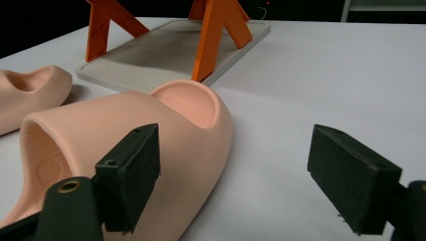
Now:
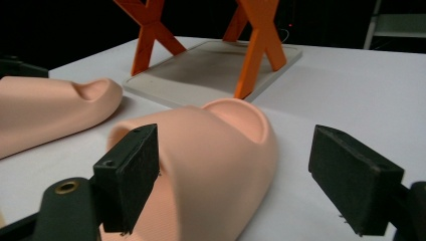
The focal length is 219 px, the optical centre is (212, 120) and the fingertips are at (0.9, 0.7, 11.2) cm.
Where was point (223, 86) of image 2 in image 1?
[184, 68]
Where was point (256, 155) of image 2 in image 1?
[204, 140]
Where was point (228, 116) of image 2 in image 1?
[180, 100]
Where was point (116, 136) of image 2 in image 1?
[29, 131]
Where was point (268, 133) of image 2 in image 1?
[221, 115]
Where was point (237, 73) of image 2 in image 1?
[195, 53]
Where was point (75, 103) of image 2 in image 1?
[12, 96]
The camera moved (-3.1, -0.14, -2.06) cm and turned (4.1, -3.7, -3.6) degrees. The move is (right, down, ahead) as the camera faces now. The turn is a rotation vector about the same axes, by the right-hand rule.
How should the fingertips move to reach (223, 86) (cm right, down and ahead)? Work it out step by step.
In image 1: (184, 68)
Lens distortion: small
With the camera's turn undone = (184, 68) rotated by (-4.1, 3.7, 3.6) degrees = (201, 83)
Parallax in x = 201 − 223 = -22 px
Pixels from centre = 201 − 212 = -11 px
Depth = (focal length × move right − pixels from centre × move ahead) ÷ parallax = (219 × (-3.1) − (-11) × (-2.06)) ÷ (-22) = (-678.9 − 22.66) ÷ (-22) = -701.56 ÷ (-22) = 31.9 cm
Right of the camera = (x − centre x) × depth ÷ focal length = (223 − 212) × 31.9 ÷ 219 = 1.6 cm
Down from the camera = (y − centre y) × depth ÷ focal length = (86 − 120) × 31.9 ÷ 219 = -5.0 cm
Offset = (right, down, depth) − fingertips = (1.6, -5.0, 31.9) − (0.9, 0.7, 11.2) = (0.7, -5.7, 20.7) cm
Is that point where the fingertips would close? no
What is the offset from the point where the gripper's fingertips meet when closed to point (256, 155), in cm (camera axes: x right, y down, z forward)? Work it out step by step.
In image 1: (204, 140)
Lens distortion: small
With the camera's turn undone = (204, 140) rotated by (-4.1, 3.7, 3.6) degrees = (216, 156)
Parallax in x = 216 − 256 = -40 px
Pixels from centre = 216 − 212 = 4 px
Depth = (focal length × move right − pixels from centre × move ahead) ÷ parallax = (219 × (-3.1) − 4 × (-2.06)) ÷ (-40) = (-678.9 − (-8.24)) ÷ (-40) = -670.66 ÷ (-40) = 16.8 cm
Right of the camera = (x − centre x) × depth ÷ focal length = (256 − 212) × 16.8 ÷ 219 = 3.4 cm
Down from the camera = (y − centre y) × depth ÷ focal length = (155 − 120) × 16.8 ÷ 219 = 2.7 cm
Offset = (right, down, depth) − fingertips = (3.4, 2.7, 16.8) − (0.9, 0.7, 11.2) = (2.5, 2.0, 5.6) cm
Is that point where the fingertips would close? no
